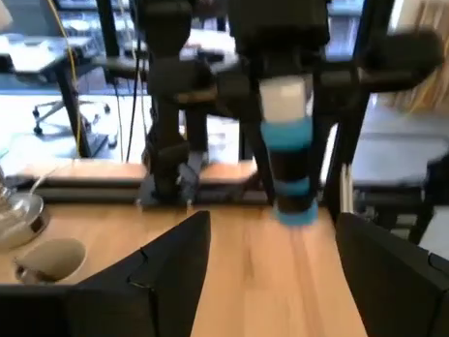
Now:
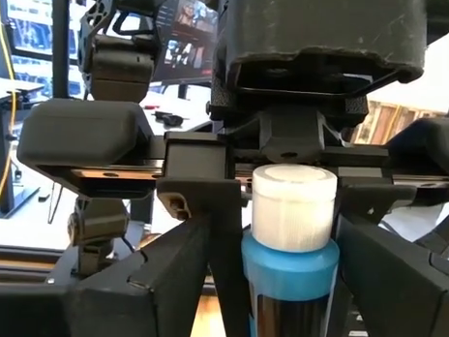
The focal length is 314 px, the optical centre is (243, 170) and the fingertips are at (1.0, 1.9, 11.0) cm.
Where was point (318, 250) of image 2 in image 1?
[299, 121]
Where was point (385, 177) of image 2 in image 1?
[352, 76]
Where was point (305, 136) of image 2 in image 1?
[287, 62]
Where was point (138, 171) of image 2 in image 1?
[206, 92]
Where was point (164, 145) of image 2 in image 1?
[216, 76]
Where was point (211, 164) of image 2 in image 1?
[241, 83]
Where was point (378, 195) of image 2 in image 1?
[336, 88]
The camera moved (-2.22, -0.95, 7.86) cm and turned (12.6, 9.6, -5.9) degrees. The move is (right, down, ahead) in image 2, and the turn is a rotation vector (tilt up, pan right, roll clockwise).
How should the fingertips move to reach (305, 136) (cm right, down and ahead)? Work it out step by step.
Same point in image 1: (287, 62)
Lens distortion: small
Without the rotation = (287, 62) rotated by (-12.6, -9.6, 5.9) degrees = (240, 138)
Shift in x = 240 − 305 = -65 px
Pixels from centre = 240 − 243 = -3 px
Depth = (focal length × move right − pixels from centre × move ahead) ÷ shift = (314 × (-2.22) − (-3) × 7.86) ÷ (-65) = (-697.08 − (-23.58)) ÷ (-65) = -673.5 ÷ (-65) = 10.4 cm
Right of the camera = (x − centre x) × depth ÷ focal length = (305 − 243) × 10.4 ÷ 314 = 2.1 cm
Down from the camera = (y − centre y) × depth ÷ focal length = (136 − 170) × 10.4 ÷ 314 = -1.1 cm
From the fingertips = (right, down, depth) − fingertips = (2.1, -1.1, 10.4) − (1.0, 1.9, 11.0) = (1.1, -3.0, -0.6) cm
Would closing now pinch that exact spot? no
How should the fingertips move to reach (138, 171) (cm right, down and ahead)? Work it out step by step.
Same point in image 1: (206, 92)
Lens distortion: too large to triangulate
Depth by eye ≈ 11.4 cm
Right of the camera = (x − centre x) × depth ÷ focal length = (138 − 243) × 11.4 ÷ 314 = -3.8 cm
Down from the camera = (y − centre y) × depth ÷ focal length = (171 − 170) × 11.4 ÷ 314 = 0.0 cm
From the fingertips = (right, down, depth) − fingertips = (-3.8, 0.0, 11.4) − (1.0, 1.9, 11.0) = (-4.8, -1.9, 0.4) cm
Would closing now pinch that exact spot? maybe
